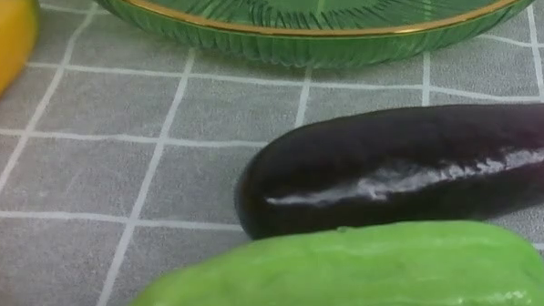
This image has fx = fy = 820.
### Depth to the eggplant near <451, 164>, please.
24.9 cm

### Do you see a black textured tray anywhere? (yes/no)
no

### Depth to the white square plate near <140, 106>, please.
No white square plate in view, so I can't say.

